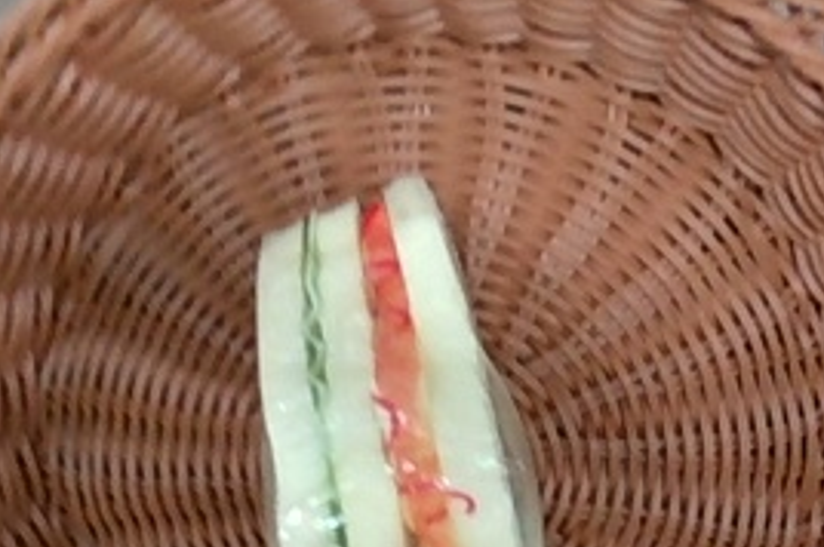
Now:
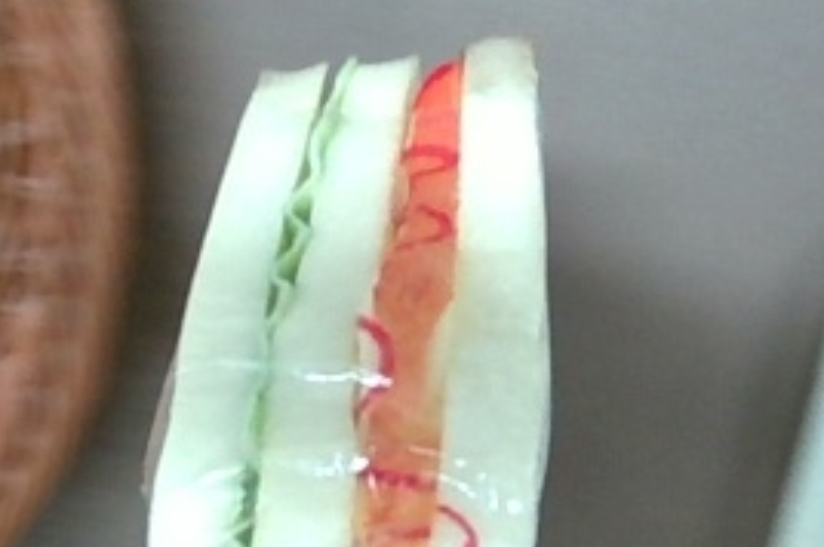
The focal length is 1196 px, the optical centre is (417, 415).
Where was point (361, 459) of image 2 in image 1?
moved
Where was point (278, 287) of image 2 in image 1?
moved
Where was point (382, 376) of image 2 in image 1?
moved
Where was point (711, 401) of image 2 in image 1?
out of view
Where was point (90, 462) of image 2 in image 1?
out of view
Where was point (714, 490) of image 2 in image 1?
out of view
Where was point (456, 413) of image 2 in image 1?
moved
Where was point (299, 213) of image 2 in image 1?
moved
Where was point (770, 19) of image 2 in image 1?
out of view
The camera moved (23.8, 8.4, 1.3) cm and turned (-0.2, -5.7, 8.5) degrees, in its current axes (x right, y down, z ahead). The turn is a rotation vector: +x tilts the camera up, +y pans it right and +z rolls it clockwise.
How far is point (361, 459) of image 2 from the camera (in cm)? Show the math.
In image 1: it moved, so can't triangulate
Estimated depth ~ 14.4 cm
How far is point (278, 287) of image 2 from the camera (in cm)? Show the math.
In image 1: it moved, so can't triangulate
Estimated depth ~ 15.9 cm
